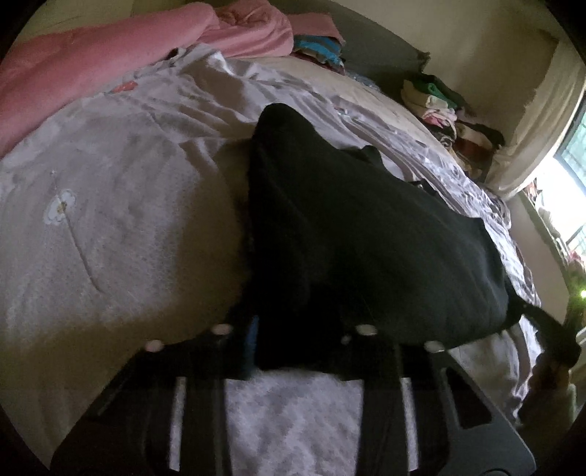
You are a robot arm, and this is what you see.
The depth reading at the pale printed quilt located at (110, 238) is 10.8 cm.
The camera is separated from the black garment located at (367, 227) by 16.4 cm.
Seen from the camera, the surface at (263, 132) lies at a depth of 18.1 cm.
